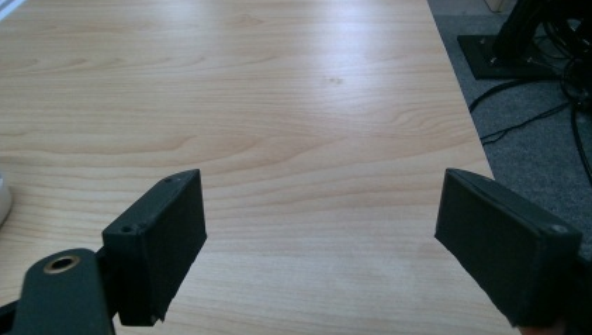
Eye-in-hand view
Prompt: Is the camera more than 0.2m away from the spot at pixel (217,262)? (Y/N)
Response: N

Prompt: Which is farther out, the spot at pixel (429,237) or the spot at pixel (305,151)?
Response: spot at pixel (305,151)

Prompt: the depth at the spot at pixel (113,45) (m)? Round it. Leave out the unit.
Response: 0.30

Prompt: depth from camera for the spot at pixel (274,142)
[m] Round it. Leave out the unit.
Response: 0.21

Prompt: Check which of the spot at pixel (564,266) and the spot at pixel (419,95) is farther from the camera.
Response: spot at pixel (419,95)

